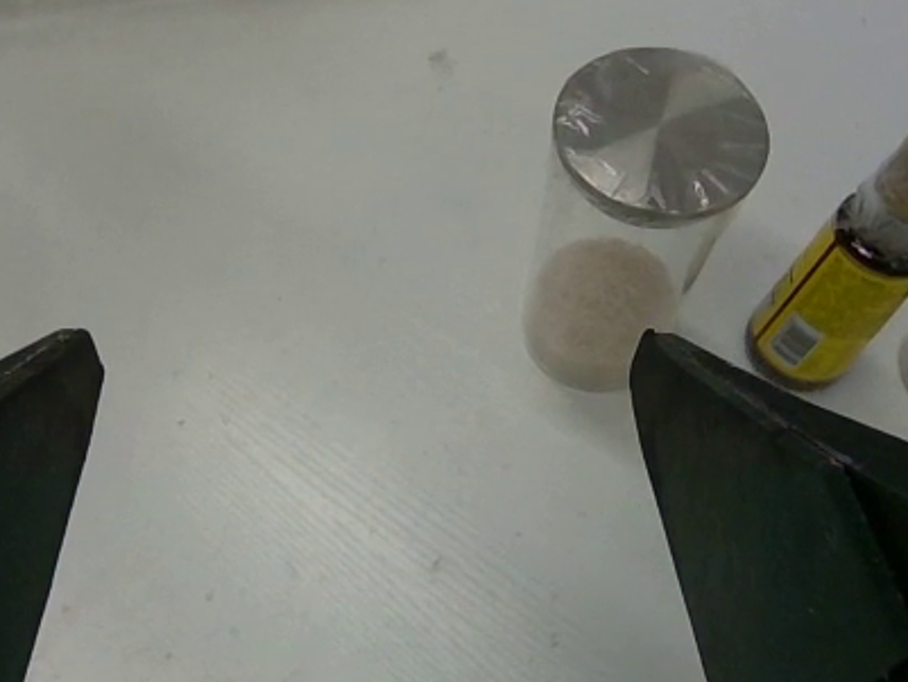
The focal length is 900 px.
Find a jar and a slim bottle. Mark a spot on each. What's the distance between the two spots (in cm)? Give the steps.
Jar: pixel (662, 137), depth: about 28.3 cm
Slim bottle: pixel (881, 243), depth: about 30.1 cm
Difference in the image plane: about 8.9 cm
Depth difference = 30.1 - 28.3 = 1.8 cm
Straight-line distance = sqrt(difference in the image plane^2 + depth difference^2) = sqrt(8.9^2 + 1.8^2) = 9.1 cm
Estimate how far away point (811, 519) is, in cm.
8.7
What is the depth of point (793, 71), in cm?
48.4
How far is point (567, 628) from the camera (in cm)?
34.5
